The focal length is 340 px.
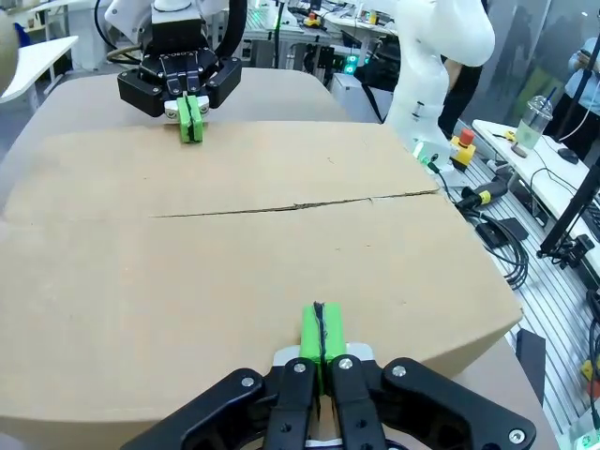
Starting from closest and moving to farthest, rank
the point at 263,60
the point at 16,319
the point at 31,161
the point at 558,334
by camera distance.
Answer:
1. the point at 16,319
2. the point at 31,161
3. the point at 558,334
4. the point at 263,60

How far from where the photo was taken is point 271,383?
0.102 m

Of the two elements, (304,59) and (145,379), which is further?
(304,59)

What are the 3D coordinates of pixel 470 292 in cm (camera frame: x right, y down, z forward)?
(10.5, 3.9, 18.7)

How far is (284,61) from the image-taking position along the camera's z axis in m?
1.901

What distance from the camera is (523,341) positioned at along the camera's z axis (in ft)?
1.486

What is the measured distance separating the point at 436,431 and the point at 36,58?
1240 millimetres

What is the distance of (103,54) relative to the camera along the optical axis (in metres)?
2.798

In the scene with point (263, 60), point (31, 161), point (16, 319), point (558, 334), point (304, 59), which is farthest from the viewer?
point (263, 60)

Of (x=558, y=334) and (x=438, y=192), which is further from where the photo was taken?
(x=558, y=334)

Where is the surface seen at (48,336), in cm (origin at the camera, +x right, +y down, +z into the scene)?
(-12.7, 5.4, 13.3)

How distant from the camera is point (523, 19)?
82.17 inches

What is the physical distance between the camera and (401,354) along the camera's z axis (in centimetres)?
15.2

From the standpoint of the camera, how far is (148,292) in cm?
16.1

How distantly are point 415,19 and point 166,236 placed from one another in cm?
63.6

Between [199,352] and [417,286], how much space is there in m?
0.123

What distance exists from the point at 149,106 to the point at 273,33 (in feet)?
5.776

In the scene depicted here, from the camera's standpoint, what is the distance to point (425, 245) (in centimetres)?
21.8

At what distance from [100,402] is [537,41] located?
3.406 meters

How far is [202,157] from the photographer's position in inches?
10.09

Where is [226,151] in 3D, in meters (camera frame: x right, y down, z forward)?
(-0.058, -0.063, 0.267)

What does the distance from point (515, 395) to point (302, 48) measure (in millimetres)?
2274

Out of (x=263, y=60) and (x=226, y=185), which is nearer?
(x=226, y=185)
